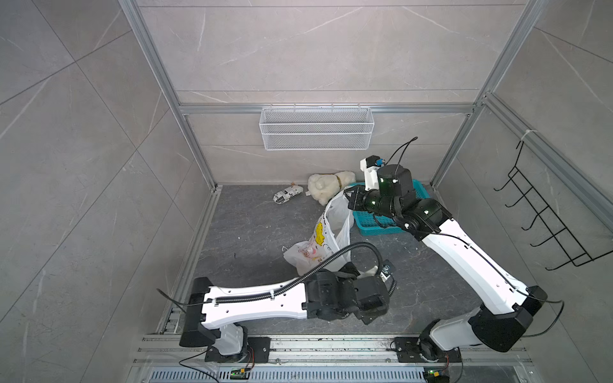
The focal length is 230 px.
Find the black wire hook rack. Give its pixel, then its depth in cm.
(558, 230), 64.5 cm
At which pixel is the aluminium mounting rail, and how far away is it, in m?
(498, 350), 0.440 m
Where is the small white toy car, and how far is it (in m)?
(284, 195), 1.137 m
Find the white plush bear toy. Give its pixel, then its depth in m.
(322, 187), 1.064 m
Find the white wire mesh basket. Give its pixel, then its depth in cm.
(352, 131), 90.3 cm
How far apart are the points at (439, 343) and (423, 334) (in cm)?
4.9
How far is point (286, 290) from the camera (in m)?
0.415
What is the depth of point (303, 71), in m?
0.841
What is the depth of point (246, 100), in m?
0.930
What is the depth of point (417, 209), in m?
0.483
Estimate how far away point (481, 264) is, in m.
0.428
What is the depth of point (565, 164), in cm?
61.3
